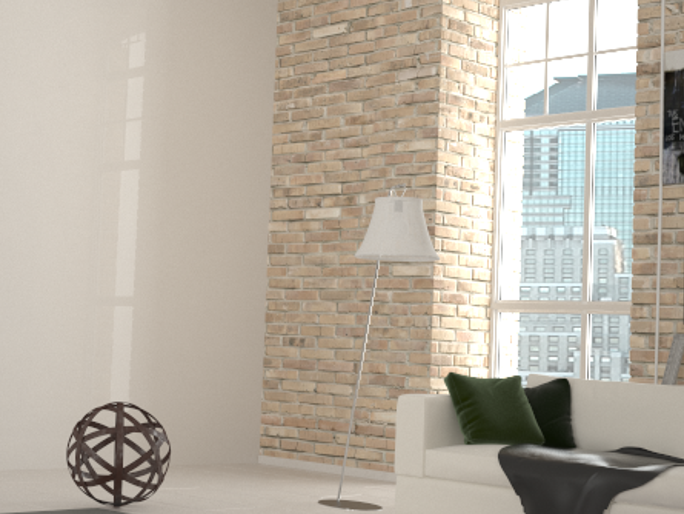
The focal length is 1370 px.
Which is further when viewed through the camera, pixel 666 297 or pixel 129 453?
pixel 129 453

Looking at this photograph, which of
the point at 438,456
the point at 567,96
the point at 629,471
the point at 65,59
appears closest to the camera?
the point at 629,471

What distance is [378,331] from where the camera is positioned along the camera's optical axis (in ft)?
31.8

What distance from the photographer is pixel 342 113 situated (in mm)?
10071

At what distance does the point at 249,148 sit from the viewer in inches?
407

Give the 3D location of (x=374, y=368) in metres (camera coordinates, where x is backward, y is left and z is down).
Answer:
(-9.69, -0.21, 0.77)

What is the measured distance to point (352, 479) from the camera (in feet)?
31.1

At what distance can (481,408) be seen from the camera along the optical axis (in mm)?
6816

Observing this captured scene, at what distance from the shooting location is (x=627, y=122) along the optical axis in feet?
30.7

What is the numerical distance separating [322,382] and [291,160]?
168 cm

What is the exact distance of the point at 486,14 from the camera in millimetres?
9930

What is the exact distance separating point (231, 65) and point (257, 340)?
6.80ft

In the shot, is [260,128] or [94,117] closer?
[94,117]

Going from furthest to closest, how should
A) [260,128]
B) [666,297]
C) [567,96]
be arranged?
[260,128]
[567,96]
[666,297]

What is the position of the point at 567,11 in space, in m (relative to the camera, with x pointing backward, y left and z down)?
(-9.73, -1.52, -1.68)

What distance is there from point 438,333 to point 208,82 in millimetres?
2473

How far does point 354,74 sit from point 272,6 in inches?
39.6

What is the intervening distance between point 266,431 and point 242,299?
1.01m

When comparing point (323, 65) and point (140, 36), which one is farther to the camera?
point (323, 65)

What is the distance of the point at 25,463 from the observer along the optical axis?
8718mm

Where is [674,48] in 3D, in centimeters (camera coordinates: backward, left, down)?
(-842, -191, -122)

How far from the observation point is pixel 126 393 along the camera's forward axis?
9.38 metres

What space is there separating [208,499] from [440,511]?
1621 mm
